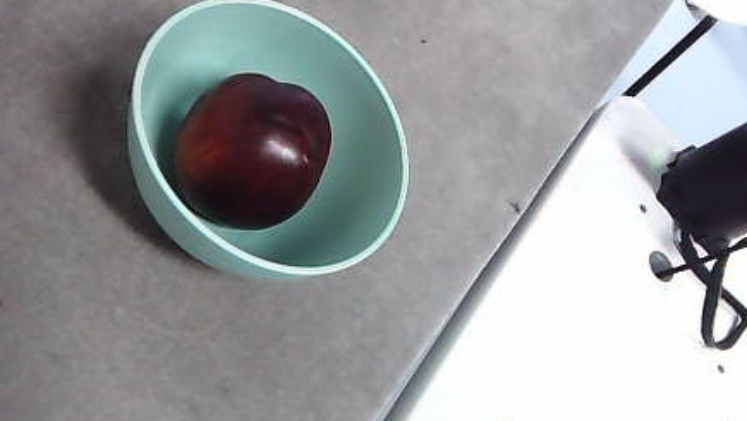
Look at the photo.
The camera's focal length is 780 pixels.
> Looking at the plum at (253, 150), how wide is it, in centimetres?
6.0 centimetres
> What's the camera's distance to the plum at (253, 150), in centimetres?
29.7 centimetres
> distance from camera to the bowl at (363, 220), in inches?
12.9 inches
